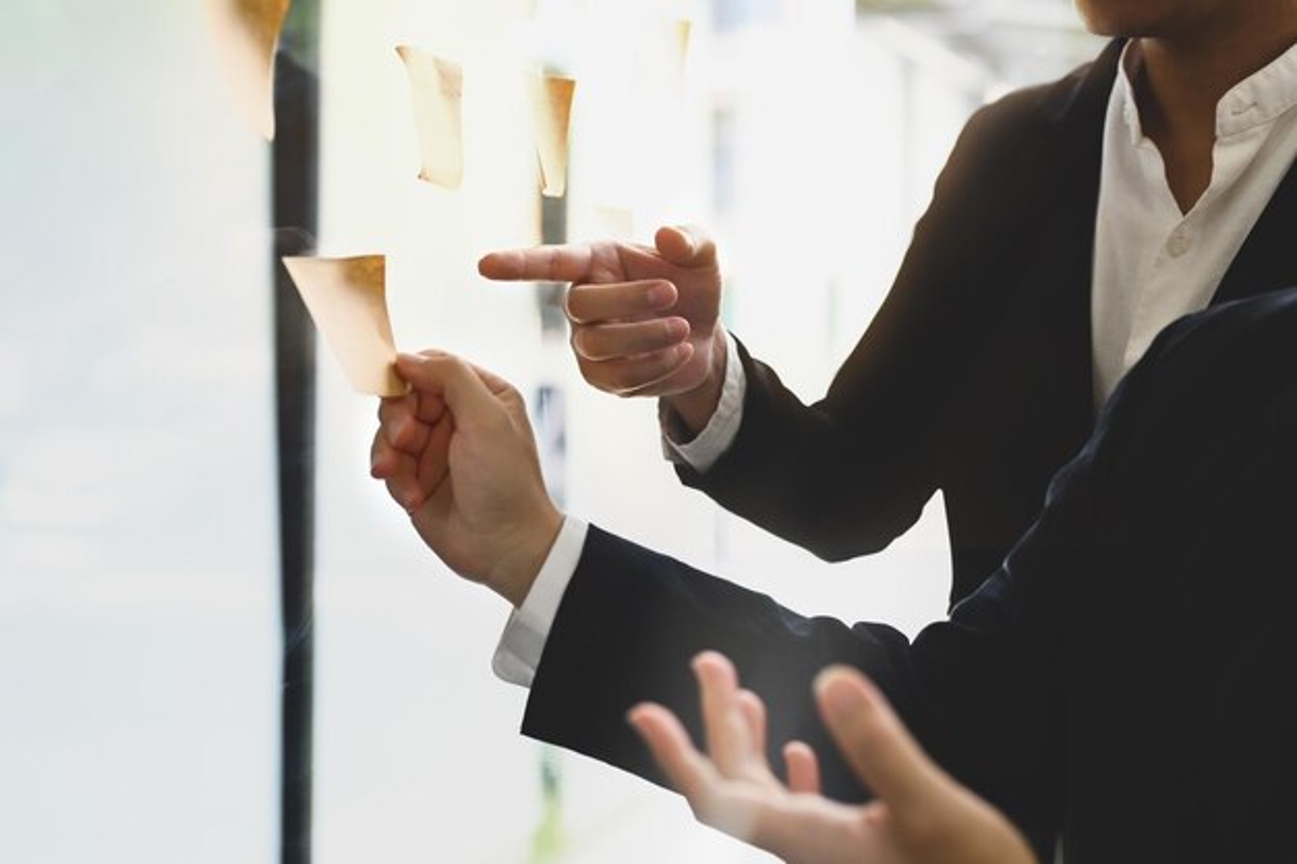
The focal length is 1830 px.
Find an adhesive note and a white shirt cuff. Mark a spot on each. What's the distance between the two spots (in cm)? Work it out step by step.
Adhesive note: at (438, 114), depth ~ 107.7 cm
White shirt cuff: at (539, 608), depth ~ 89.6 cm
Gap in the image plane ~ 28.2 cm
Depth gap = 107.7 - 89.6 = 18.1 cm
Straight-line distance = sqrt(gap in the image plane**2 + depth gap**2) = sqrt(28.2**2 + 18.1**2) = 33.5 cm
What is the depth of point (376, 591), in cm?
124.1
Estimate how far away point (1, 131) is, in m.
1.013
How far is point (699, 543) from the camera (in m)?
1.479
